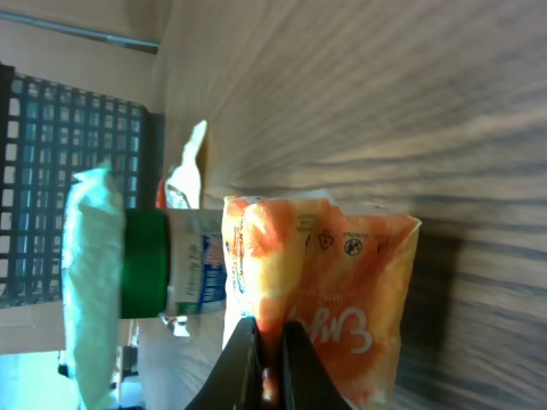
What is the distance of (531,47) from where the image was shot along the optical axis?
0.302 feet

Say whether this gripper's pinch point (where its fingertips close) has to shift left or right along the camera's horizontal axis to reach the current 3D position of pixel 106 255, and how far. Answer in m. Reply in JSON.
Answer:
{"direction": "left", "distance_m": 0.085}

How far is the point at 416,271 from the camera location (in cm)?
12.2

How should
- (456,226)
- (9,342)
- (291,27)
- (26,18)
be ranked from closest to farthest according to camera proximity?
(456,226)
(291,27)
(26,18)
(9,342)

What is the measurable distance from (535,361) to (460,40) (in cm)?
9.1

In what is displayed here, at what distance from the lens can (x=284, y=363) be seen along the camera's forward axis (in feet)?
0.250

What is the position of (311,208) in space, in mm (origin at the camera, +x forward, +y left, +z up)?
(92, -10, -1)

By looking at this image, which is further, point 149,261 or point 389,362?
point 149,261

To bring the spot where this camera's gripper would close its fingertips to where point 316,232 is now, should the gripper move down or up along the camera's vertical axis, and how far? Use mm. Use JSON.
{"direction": "up", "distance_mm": 27}

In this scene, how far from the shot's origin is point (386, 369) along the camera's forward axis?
0.341ft

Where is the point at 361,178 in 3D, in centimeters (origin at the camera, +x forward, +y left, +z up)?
(15.1, -3.6, 1.1)

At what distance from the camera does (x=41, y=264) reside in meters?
0.599

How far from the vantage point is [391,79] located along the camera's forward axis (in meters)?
0.139

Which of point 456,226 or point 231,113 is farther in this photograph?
point 231,113

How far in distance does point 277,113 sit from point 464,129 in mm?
138

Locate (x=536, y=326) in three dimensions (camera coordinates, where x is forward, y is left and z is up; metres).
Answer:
(0.087, -0.063, -0.029)

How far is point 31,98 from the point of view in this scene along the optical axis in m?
0.597

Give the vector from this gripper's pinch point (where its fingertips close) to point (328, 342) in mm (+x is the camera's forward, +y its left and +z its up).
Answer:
(5, -15, -3)

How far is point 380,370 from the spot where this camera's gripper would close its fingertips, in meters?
0.033

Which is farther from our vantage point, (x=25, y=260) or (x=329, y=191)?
(x=25, y=260)

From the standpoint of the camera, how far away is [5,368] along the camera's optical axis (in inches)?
127.41

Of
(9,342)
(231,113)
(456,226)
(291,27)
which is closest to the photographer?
(456,226)

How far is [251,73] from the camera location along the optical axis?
27.8cm

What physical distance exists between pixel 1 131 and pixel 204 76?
14.75 inches

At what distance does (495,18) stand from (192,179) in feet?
1.063

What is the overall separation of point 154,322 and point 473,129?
648mm

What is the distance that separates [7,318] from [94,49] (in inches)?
27.35
